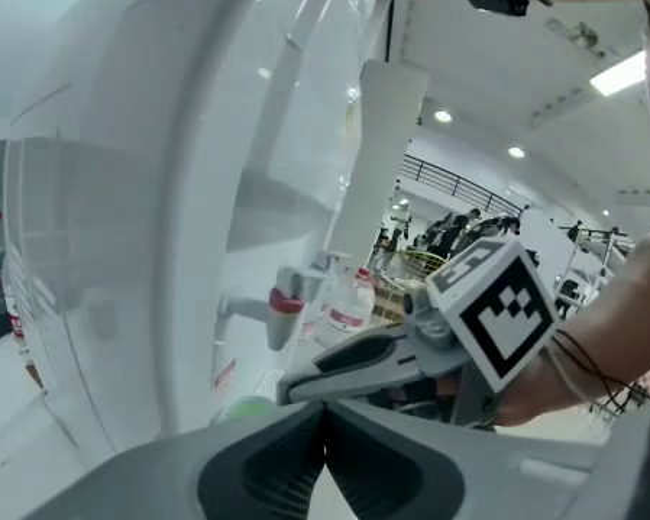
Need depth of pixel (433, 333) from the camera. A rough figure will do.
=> 12 centimeters
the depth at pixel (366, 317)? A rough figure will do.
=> 125 centimeters
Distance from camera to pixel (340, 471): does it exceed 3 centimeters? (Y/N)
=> Y
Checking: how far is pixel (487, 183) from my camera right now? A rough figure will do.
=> 501 centimeters
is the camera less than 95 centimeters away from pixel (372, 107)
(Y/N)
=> N
